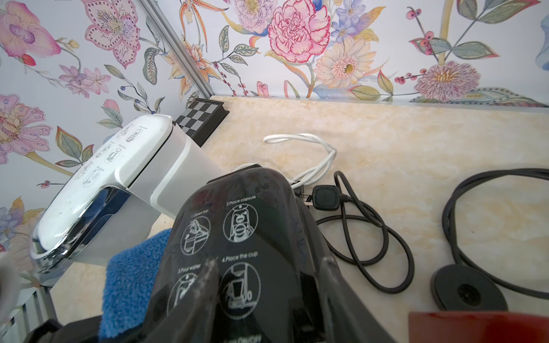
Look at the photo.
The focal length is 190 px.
The planar move that aligns the end effector with the red block @ (478,326) is 13.7 cm to the right and 5.7 cm down.
In the gripper frame, the black coffee machine @ (243,237)'s up/down displacement from the approach line is 0.9 cm up.
With the gripper as reference, the black coffee machine @ (243,237) sits to the left.
